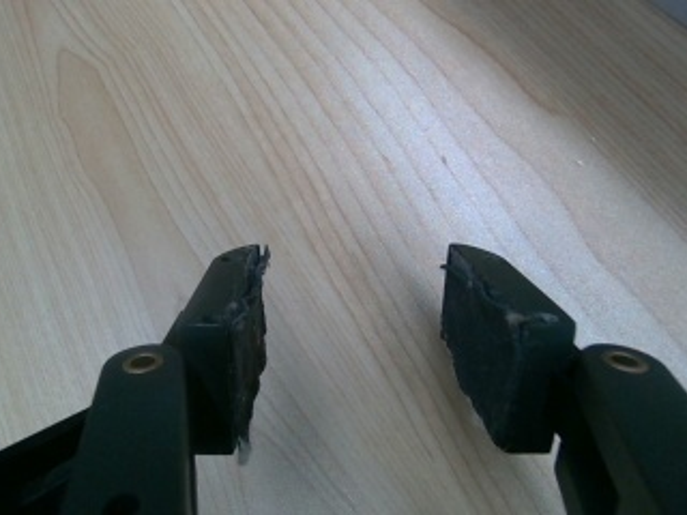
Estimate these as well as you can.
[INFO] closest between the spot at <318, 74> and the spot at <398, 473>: The spot at <398, 473>.
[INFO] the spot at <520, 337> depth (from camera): 7 cm.
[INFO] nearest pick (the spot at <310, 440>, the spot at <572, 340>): The spot at <572, 340>.
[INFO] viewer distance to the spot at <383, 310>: 14 cm.
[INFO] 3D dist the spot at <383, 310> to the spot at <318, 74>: 9 cm.
